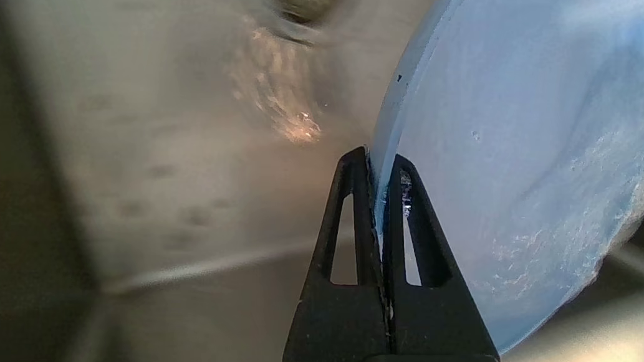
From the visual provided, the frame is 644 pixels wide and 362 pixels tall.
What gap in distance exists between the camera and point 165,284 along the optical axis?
41.5 cm

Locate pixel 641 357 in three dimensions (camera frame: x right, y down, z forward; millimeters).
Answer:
(272, 150, 334)

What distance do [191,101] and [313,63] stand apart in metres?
0.126

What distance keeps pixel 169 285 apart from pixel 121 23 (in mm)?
252

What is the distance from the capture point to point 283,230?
0.438 m

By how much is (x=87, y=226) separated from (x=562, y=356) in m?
0.420

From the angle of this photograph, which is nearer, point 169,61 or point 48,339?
point 48,339

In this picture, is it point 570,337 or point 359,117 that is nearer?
point 570,337

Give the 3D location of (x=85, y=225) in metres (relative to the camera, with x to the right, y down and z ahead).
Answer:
(-0.216, 0.040, 0.372)

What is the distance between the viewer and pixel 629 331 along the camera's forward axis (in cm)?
33.1

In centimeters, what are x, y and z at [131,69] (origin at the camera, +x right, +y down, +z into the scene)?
(-17.0, -10.0, 36.5)

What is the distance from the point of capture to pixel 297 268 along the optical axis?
16.31 inches

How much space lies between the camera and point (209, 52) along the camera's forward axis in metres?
0.382

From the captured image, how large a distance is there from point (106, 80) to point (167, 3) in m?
0.087

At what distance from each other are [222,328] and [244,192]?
0.133 meters

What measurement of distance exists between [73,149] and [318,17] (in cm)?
26.0

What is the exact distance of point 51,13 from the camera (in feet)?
1.101

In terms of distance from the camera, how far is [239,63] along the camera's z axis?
15.45 inches

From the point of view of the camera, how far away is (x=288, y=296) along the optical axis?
1.256 ft

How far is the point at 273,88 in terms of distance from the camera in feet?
1.337
